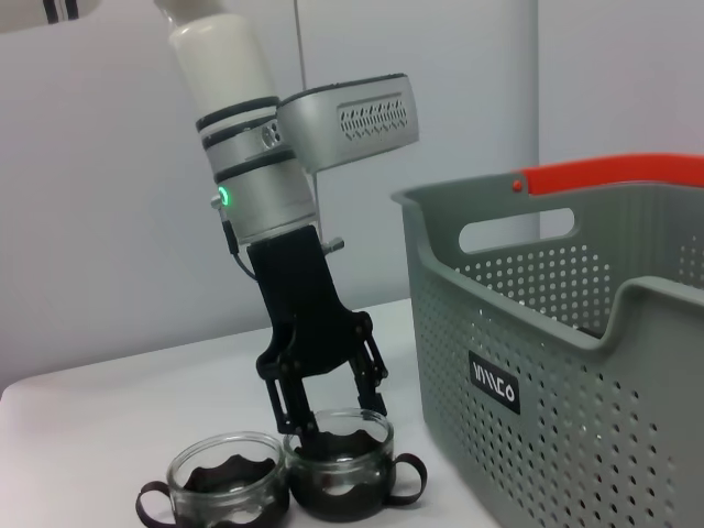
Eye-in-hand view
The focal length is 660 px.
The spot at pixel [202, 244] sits 32 inches from the camera.
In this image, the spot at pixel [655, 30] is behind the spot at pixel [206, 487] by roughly 8 inches.
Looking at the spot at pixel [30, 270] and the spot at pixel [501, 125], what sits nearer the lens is the spot at pixel [30, 270].
